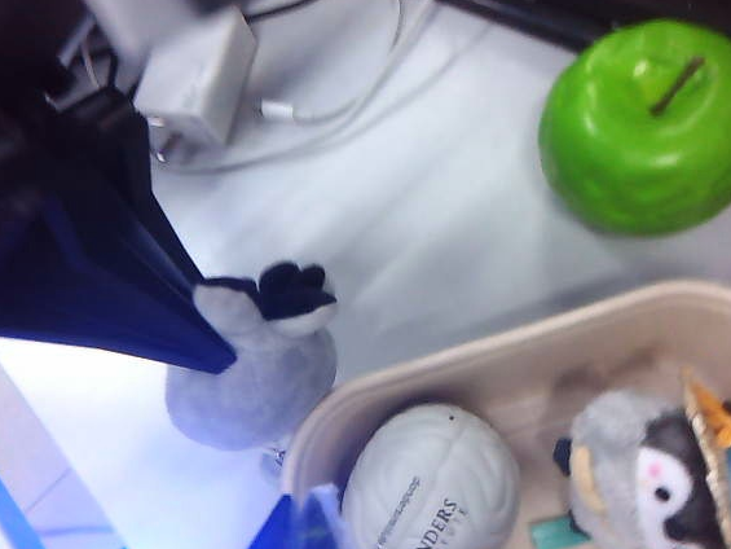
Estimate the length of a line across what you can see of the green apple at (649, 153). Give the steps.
Actual span ≈ 7.7 cm
Edge pixels: (649, 22), (649, 233)
Apparent span = 233 - 22 = 211 px
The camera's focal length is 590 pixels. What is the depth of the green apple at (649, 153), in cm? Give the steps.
Depth = focal length * actual span / apparent span = 590 * 7.7 / 211 = 21.5 cm
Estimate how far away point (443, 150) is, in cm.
29.4
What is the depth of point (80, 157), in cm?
15.7
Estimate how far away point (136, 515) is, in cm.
27.2
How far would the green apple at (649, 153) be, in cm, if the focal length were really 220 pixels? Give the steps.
Depth = focal length * actual span / apparent span = 220 * 7.7 / 211 = 8.0 cm
